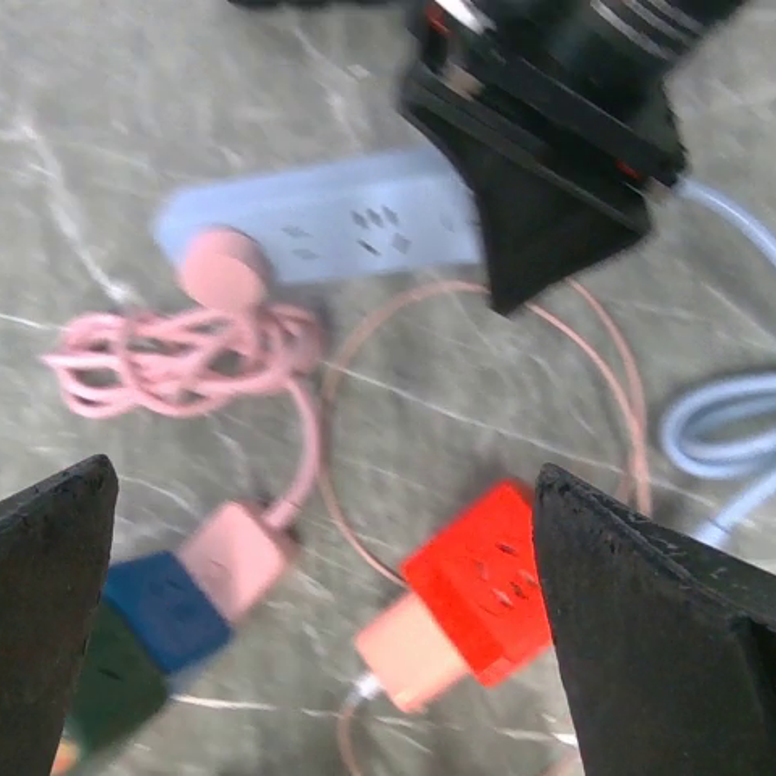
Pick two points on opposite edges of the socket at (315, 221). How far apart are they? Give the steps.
True span: about 4.7 cm
Edge pixels: (309, 167), (323, 281)
Apparent span = sqrt((323 - 309)^2 + (281 - 167)^2) = 115 px
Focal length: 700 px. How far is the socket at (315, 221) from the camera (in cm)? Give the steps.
Distance from the camera = focal length * true span / apparent span = 700 * 4.7 / 115 = 28.6 cm
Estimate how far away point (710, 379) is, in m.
0.310
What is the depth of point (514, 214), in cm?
25.4
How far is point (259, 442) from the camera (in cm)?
37.9
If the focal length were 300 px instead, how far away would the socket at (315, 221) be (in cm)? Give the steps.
Distance from the camera = focal length * true span / apparent span = 300 * 4.7 / 115 = 12.3 cm
